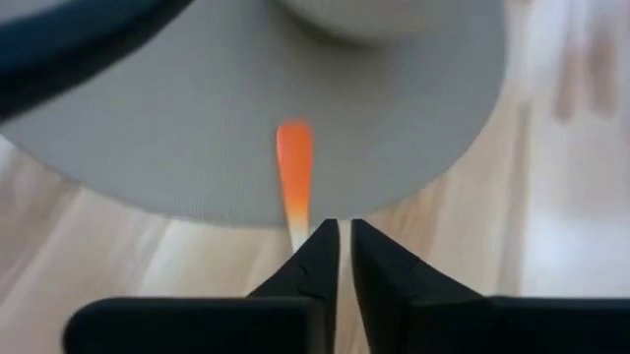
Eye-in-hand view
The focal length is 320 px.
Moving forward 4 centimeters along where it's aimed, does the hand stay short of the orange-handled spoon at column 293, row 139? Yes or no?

Yes.

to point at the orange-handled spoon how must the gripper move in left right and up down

Left 2.3 centimeters; up 1.6 centimeters.

